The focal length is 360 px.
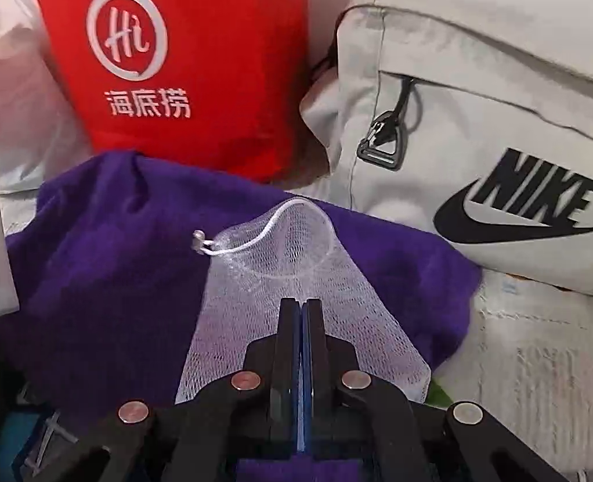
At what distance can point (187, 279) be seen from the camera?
0.850 feet

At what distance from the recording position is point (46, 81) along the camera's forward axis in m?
0.30

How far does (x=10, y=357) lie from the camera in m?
0.18

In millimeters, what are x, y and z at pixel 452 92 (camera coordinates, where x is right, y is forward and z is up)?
(100, 199, 94)

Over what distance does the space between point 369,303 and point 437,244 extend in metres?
0.11

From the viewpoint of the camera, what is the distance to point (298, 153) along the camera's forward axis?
1.068 feet

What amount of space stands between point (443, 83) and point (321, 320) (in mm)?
175

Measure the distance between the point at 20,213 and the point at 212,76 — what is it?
11.57 inches

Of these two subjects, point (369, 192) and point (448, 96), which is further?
point (369, 192)

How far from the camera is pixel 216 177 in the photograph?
287 millimetres

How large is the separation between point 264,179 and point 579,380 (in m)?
0.31

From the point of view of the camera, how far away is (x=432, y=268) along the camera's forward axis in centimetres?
22.3

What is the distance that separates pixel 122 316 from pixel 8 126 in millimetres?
250

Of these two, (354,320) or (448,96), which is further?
(448,96)

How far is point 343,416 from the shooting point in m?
0.08

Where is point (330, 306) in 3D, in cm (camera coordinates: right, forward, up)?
(1.4, 14.4, -2.7)

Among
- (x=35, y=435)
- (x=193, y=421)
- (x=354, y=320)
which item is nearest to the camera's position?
(x=193, y=421)

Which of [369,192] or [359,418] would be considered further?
[369,192]

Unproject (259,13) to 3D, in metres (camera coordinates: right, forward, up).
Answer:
(-0.025, 0.201, 0.149)

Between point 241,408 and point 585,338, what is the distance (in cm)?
27.5

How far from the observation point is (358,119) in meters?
0.24

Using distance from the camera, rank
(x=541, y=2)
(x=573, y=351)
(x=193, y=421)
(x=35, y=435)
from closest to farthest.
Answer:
(x=193, y=421) → (x=35, y=435) → (x=573, y=351) → (x=541, y=2)

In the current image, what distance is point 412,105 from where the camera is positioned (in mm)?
216
